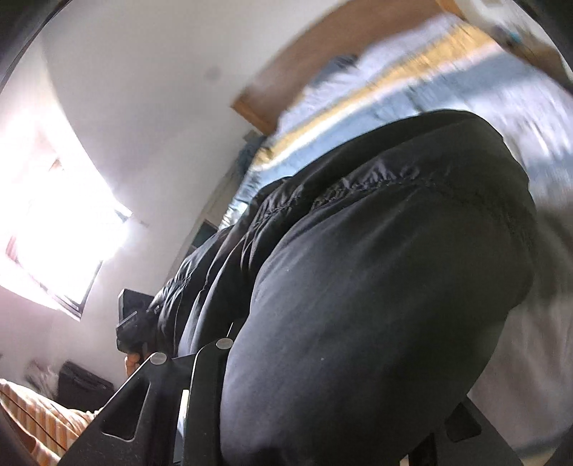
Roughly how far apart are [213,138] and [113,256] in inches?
52.77

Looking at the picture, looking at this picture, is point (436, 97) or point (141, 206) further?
point (141, 206)

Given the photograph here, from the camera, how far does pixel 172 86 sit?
48.59 inches

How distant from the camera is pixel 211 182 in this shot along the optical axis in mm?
1804

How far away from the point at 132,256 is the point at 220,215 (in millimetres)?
852

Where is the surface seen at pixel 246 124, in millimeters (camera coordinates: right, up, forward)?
(-387, 1043, 1699)

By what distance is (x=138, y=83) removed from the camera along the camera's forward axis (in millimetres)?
1022

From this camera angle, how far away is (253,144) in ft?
5.55

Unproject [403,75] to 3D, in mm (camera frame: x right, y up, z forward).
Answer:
(489, 741, 663)

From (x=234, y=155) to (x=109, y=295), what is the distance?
65.16 inches

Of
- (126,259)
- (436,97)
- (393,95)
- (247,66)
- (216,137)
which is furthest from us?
(216,137)

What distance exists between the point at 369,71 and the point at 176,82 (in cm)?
144.3

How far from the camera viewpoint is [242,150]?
5.821 feet

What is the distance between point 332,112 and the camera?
101.2 centimetres

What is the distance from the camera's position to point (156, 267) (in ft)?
4.99

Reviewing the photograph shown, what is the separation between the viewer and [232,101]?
4.930 feet

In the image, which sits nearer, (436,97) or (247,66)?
(436,97)

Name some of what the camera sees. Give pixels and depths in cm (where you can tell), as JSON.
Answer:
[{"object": "bright window", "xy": [54, 215]}, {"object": "wooden headboard", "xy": [304, 72], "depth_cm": 114.3}]
